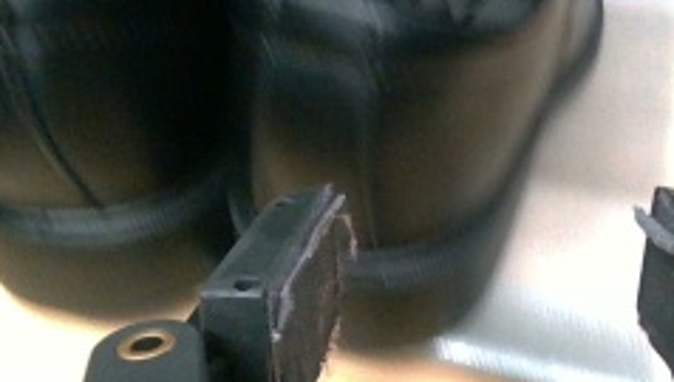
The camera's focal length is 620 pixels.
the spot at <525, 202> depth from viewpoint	8.3 in
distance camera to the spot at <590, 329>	6.9 in
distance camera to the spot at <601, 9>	11.0 in
